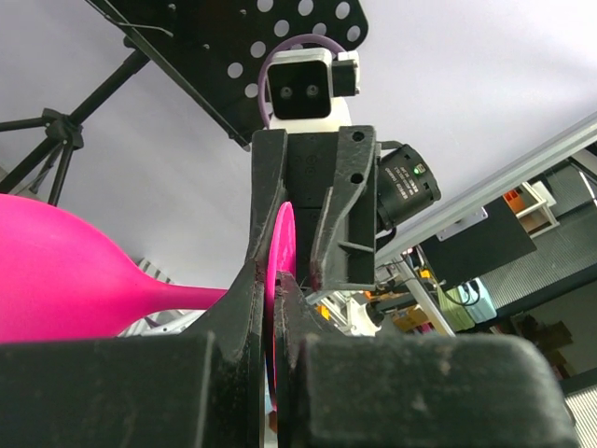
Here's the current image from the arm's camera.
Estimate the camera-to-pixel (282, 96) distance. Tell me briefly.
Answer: Depth: 279 mm.
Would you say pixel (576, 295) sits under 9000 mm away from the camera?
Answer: yes
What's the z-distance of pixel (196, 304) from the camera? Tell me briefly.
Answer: Around 153 mm.
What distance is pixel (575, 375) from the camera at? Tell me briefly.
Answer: It's roughly 3746 mm from the lens.
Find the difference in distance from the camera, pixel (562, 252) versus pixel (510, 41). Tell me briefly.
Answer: Looks like 4010 mm.
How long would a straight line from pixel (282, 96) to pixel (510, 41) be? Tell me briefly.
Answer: Straight line: 517 mm.
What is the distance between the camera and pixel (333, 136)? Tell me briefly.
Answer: It's 259 mm away.
